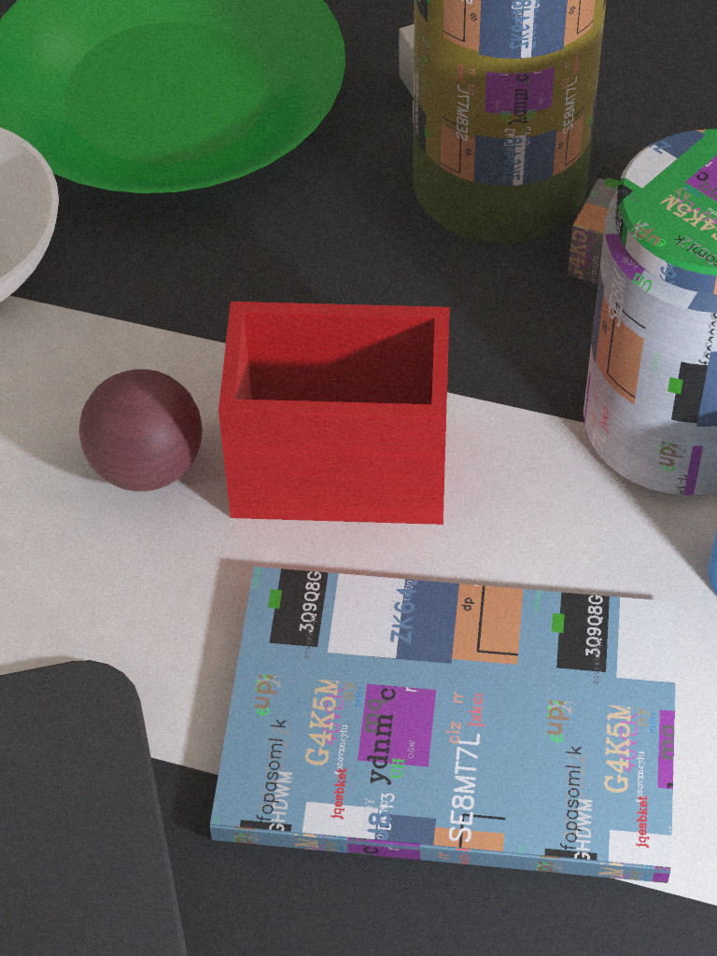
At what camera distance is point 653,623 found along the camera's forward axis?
87.3cm

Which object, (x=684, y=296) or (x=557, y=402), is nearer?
(x=684, y=296)

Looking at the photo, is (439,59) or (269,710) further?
(439,59)

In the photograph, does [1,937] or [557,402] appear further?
[557,402]

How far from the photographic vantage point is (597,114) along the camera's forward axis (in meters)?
1.07

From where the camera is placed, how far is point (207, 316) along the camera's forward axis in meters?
0.99

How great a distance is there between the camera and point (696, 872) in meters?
0.82

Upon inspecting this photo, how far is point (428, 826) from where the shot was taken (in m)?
0.82

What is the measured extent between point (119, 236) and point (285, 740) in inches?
12.04

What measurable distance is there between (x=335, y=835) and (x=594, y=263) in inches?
12.76

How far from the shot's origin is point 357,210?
1035 millimetres

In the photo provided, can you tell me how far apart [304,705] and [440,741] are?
0.191 ft

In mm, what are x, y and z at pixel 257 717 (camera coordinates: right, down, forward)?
(-42, 98, 849)

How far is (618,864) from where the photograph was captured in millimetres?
809

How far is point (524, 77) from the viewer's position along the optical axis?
3.061 ft

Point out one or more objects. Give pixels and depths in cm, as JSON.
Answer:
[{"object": "ball", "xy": [140, 429], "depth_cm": 89.3}, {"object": "bin", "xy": [334, 438], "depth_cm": 87.3}]

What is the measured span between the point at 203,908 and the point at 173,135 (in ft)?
1.40

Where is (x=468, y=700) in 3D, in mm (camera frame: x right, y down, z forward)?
(45, 92, 852)
